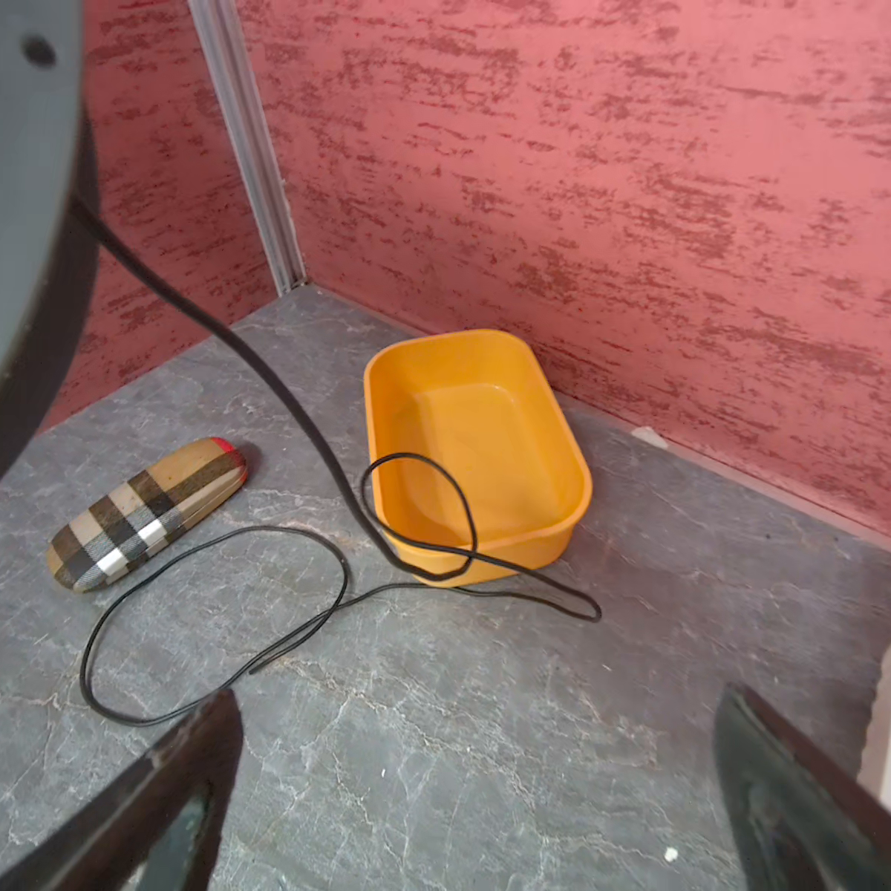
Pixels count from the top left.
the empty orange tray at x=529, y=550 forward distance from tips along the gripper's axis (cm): 22.3
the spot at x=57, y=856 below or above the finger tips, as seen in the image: below
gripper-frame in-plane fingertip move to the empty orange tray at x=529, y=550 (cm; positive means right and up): [+4.6, -14.5]
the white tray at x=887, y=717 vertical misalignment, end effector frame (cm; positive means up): -16.7
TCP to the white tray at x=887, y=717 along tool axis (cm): 11.5
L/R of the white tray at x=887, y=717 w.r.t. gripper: right
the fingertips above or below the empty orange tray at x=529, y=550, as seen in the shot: below
